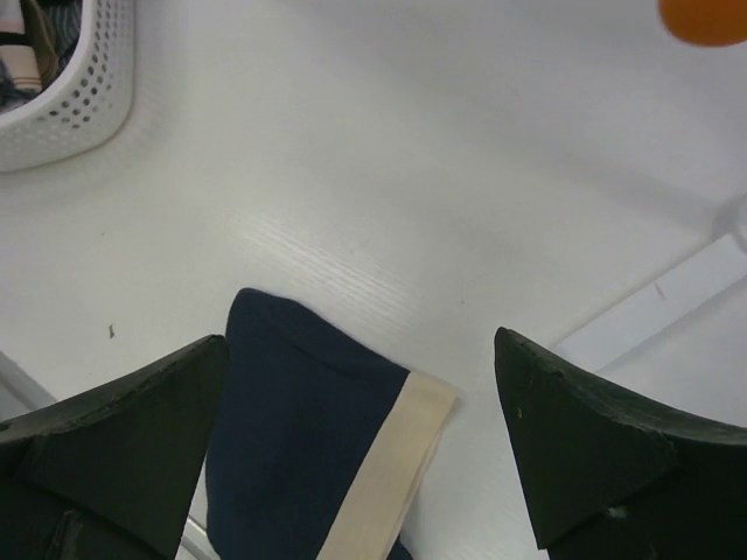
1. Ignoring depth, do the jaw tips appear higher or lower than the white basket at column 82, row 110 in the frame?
In the frame, the jaw tips appear lower than the white basket at column 82, row 110.
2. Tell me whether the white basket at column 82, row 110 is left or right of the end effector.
Left, I think.
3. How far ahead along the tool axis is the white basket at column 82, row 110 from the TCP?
28.1 cm along the approach axis.
